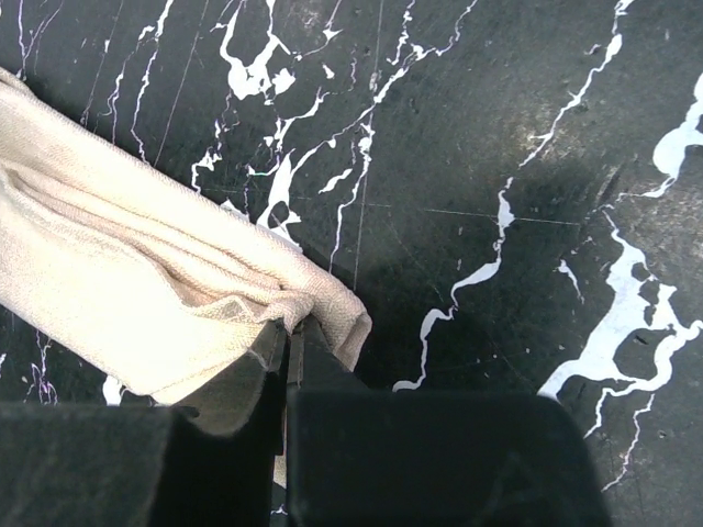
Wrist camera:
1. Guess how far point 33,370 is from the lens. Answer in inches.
8 in
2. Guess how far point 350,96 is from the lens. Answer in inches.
6 in
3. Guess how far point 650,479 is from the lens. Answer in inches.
5 in
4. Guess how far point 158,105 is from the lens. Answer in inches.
7 in
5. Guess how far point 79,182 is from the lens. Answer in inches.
7 in
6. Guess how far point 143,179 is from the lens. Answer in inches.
6 in
